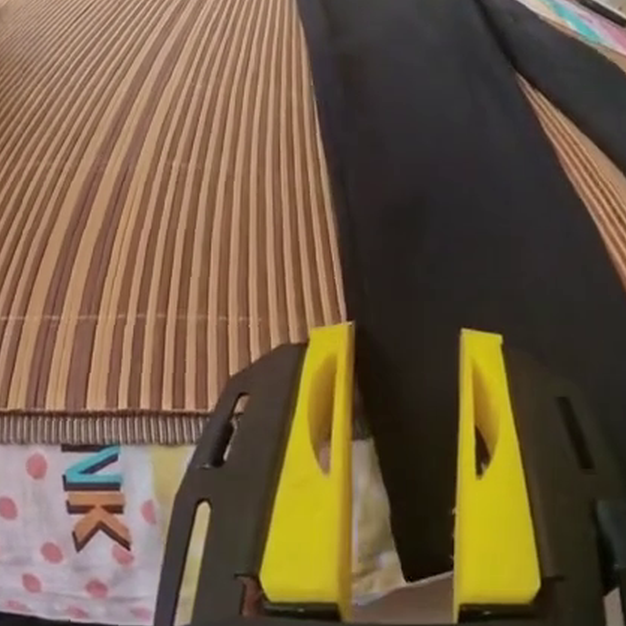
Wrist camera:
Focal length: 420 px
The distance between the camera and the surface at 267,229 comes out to 0.256 meters.
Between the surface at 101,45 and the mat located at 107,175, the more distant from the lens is the surface at 101,45.
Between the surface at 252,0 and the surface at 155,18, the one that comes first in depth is the surface at 155,18.
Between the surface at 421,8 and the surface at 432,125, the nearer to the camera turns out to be the surface at 432,125.
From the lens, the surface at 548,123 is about 0.410 meters away.
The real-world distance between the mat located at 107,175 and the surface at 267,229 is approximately 0.117 meters.
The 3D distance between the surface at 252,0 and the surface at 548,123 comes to 0.403 meters.
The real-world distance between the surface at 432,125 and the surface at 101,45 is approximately 0.337 meters.
